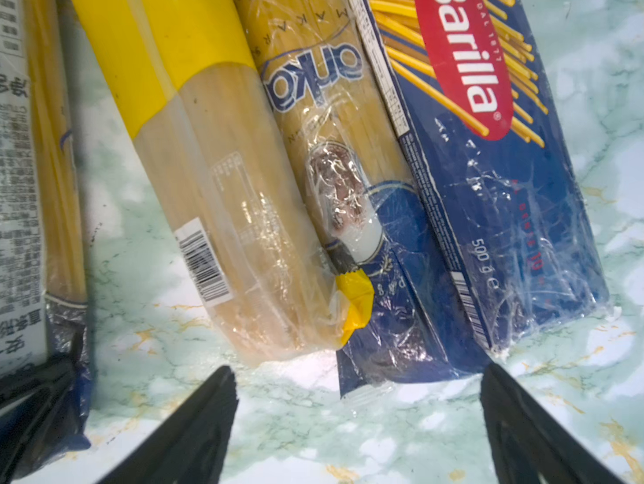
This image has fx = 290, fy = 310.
<question>is the blue-ended bag at pixel [391, 312] on the gripper's right side</question>
<answer>Yes</answer>
<question>please estimate depth for the blue-ended bag at pixel [391, 312]
Answer in inches. Number only.</question>
<answer>5.3</answer>
